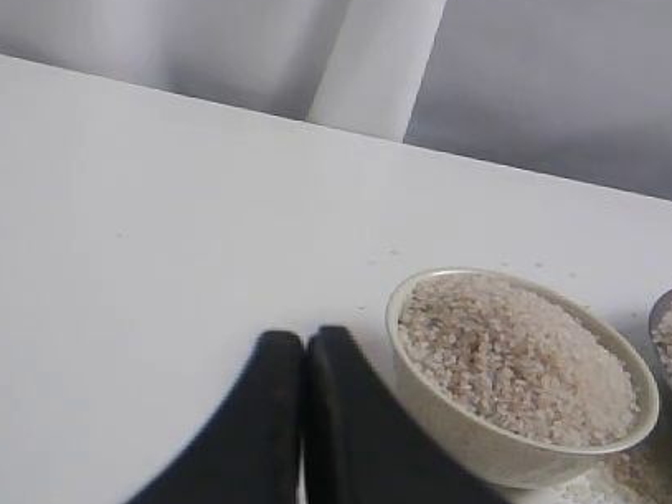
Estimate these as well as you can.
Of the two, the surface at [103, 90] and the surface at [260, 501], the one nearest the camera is the surface at [260, 501].
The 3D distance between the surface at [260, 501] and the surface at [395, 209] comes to 527mm.
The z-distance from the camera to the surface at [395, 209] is 595mm.
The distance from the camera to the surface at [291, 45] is 676mm.
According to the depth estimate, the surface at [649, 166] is 769mm from the camera.
